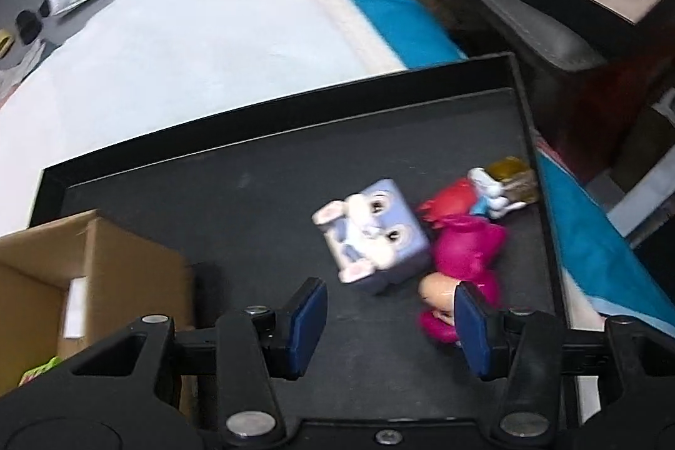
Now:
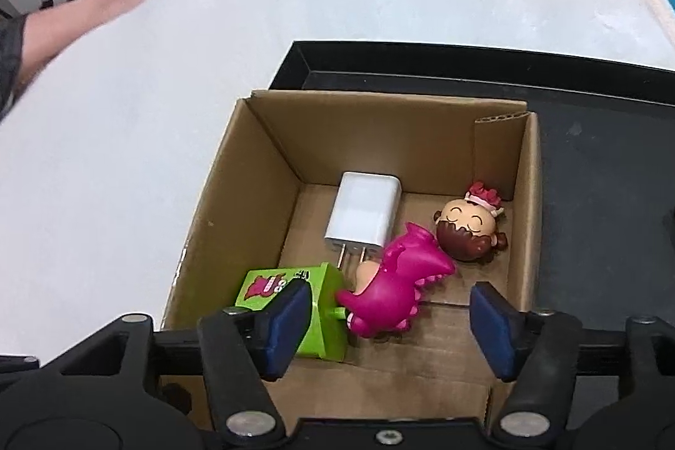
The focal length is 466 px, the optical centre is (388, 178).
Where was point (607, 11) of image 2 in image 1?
[284, 38]
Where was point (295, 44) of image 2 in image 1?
[45, 171]
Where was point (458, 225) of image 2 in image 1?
hidden
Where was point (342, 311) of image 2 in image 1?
hidden
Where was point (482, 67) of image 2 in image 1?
[162, 149]
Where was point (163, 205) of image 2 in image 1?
hidden
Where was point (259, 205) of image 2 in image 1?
[17, 325]
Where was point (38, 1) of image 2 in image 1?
out of view
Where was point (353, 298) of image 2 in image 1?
hidden
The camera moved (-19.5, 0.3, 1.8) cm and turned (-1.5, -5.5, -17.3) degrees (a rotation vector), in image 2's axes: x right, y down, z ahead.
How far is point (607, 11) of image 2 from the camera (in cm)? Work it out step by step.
Match in image 1: (284, 38)
Lens distortion: too large to triangulate
Depth ≈ 34.3 cm
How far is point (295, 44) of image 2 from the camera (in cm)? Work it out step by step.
Match in image 1: (45, 171)
Lens distortion: too large to triangulate
Depth ≈ 36.1 cm
